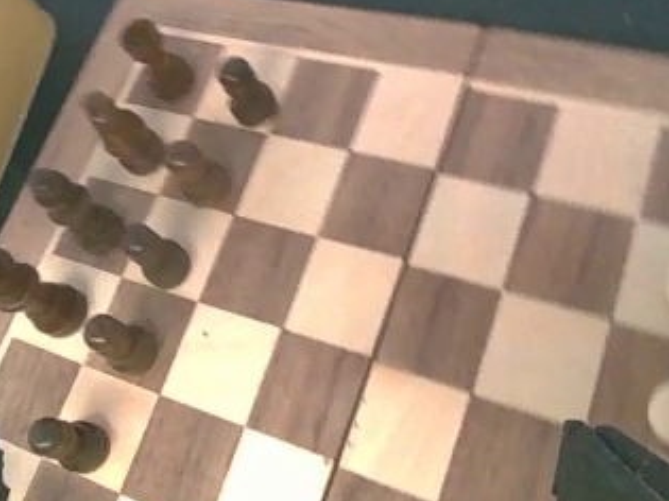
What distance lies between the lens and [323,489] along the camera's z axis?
233mm

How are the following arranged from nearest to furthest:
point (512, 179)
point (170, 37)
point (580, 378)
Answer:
point (580, 378) → point (512, 179) → point (170, 37)

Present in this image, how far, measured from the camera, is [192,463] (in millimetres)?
243

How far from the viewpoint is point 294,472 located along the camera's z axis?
236mm

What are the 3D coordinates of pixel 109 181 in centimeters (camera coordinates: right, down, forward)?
(-7.9, -2.4, 28.5)

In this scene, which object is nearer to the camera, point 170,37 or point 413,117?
point 413,117

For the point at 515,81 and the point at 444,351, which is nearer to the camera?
the point at 444,351

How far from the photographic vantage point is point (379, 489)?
0.230 meters

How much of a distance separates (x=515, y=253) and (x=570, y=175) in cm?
2.9

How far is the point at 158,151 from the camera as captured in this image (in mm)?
278

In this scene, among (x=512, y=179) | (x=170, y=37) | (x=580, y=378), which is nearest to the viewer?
(x=580, y=378)

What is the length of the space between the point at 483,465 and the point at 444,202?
76mm

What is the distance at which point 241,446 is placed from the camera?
0.242 m

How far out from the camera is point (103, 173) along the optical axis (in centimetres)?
28.7

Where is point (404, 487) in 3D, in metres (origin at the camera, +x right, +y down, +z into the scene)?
(0.018, 0.062, 0.229)

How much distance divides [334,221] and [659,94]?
10.3cm

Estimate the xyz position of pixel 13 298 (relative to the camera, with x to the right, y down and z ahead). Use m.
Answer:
(-0.093, 0.014, 0.236)

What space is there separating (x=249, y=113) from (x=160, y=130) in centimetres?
3.6

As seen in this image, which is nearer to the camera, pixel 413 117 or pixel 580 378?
pixel 580 378

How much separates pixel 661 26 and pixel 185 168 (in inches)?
6.59

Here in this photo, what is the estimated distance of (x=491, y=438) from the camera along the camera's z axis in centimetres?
22.8

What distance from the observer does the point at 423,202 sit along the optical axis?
0.838 ft

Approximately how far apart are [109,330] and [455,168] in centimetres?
11.4
